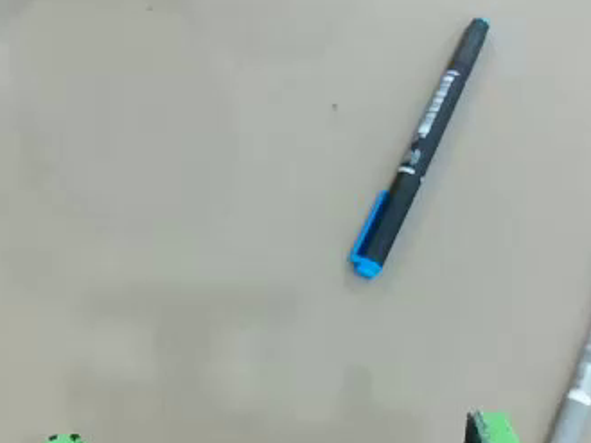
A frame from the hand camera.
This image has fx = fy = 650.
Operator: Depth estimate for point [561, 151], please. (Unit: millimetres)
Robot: About 286 mm from the camera.
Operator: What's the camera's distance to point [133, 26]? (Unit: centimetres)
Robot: Close to 26.1 cm.
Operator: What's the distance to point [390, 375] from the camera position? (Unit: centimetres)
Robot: Maybe 25.1 cm.
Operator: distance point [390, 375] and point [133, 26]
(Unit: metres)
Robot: I get 0.178 m.
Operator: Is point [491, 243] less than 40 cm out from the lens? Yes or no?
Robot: yes
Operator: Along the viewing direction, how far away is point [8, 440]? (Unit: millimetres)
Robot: It's about 220 mm away.
